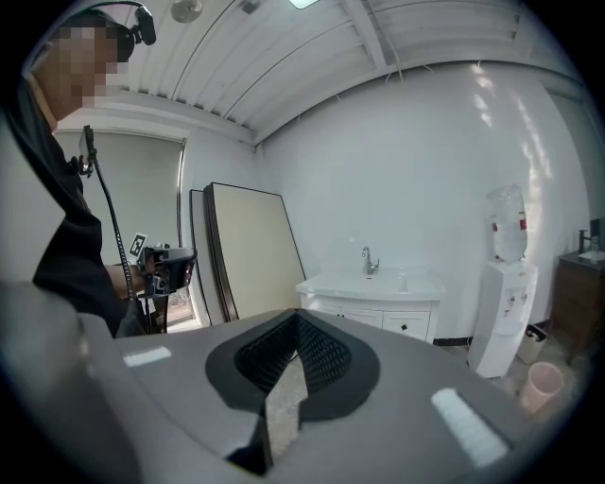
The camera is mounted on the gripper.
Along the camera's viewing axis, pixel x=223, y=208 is 1198 mm out.
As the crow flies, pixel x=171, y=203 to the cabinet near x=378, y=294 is 2116 mm.
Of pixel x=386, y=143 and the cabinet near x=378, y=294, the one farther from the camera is pixel x=386, y=143.
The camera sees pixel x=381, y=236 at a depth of 1200 mm.
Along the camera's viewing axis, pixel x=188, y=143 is 1329 mm out.
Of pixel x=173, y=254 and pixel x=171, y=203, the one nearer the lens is pixel x=173, y=254.
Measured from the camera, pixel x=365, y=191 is 1253 mm away.
